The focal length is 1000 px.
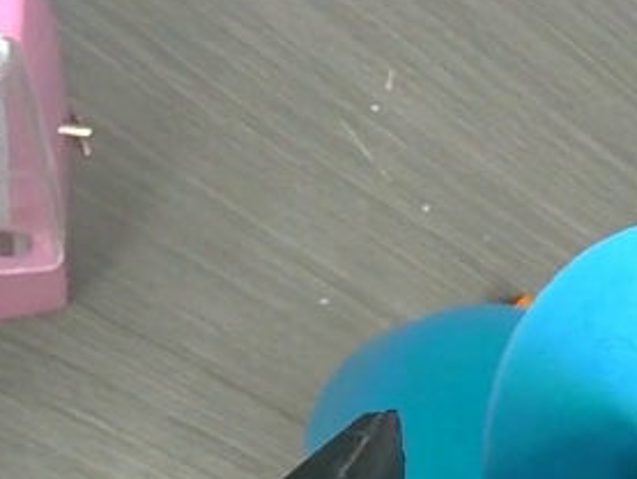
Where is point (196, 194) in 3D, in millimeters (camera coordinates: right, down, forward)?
(-52, -19, 477)

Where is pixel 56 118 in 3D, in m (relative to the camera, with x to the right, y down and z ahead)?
(-0.083, -0.039, 0.356)

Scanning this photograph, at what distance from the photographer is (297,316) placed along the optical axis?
48.0 cm

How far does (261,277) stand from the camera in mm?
478

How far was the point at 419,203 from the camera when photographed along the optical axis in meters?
0.510

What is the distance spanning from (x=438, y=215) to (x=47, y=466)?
21.6 cm

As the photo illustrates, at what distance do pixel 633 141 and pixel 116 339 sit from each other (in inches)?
11.94

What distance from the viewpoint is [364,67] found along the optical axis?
514mm

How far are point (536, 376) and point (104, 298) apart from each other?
337 millimetres

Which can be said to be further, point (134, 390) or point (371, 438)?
point (134, 390)

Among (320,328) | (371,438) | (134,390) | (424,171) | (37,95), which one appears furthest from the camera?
(424,171)

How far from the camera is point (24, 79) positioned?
0.279 m

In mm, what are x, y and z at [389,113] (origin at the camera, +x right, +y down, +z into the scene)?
(38, -63, 514)

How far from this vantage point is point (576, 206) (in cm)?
53.9

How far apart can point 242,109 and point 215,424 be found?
14.7 cm

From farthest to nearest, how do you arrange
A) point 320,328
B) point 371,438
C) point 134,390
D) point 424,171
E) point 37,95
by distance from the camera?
point 424,171
point 320,328
point 134,390
point 37,95
point 371,438

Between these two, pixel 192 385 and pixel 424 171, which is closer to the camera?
pixel 192 385

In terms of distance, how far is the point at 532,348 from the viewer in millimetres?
143

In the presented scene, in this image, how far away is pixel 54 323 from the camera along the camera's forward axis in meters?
0.448

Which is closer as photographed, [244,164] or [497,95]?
[244,164]

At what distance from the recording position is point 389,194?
0.506m

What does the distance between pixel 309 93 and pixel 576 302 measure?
368 millimetres

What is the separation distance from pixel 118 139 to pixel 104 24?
5.2 cm
